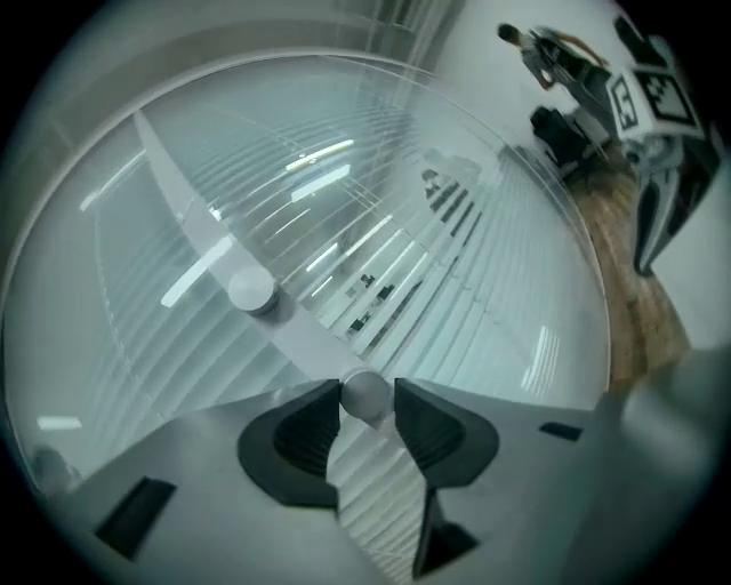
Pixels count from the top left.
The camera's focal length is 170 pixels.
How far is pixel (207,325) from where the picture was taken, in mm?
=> 119 millimeters.
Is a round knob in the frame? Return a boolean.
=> True
